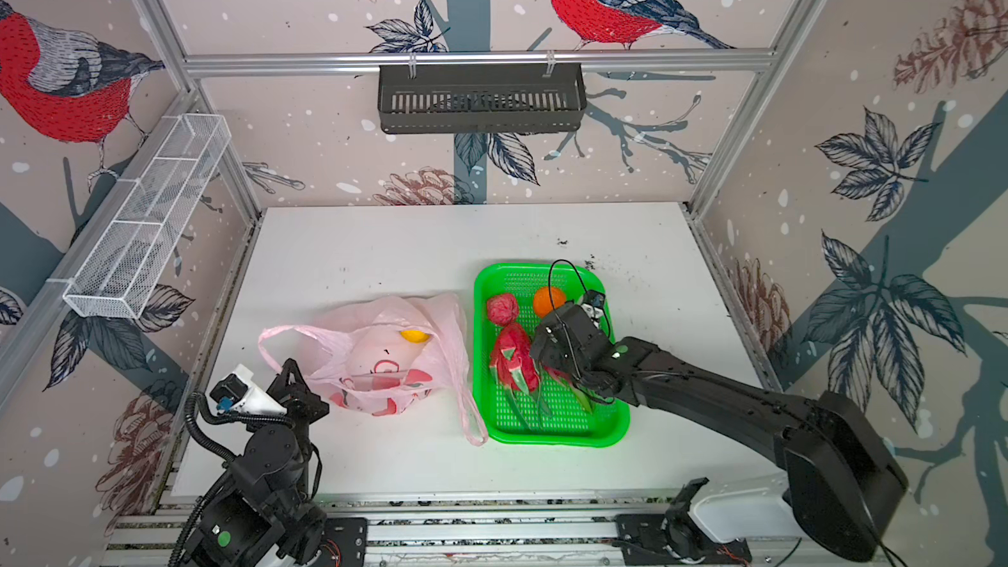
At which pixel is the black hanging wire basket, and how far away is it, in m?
(438, 98), 1.103 m
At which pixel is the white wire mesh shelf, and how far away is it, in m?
(142, 221), 0.795 m
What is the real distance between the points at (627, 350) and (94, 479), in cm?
84.4
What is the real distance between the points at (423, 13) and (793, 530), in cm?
97.8
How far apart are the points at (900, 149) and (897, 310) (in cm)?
23.8
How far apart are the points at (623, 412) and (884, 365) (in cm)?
39.5
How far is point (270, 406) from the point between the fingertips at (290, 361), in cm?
11.0
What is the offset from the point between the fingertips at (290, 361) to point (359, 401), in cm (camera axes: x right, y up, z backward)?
10.0, -7.4, -3.4
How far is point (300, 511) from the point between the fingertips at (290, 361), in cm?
21.1
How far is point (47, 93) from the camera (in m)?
0.673
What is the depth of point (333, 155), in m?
1.164
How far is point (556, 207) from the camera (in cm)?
125.7
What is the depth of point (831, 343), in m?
0.823
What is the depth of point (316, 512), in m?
0.663
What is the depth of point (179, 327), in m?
0.970
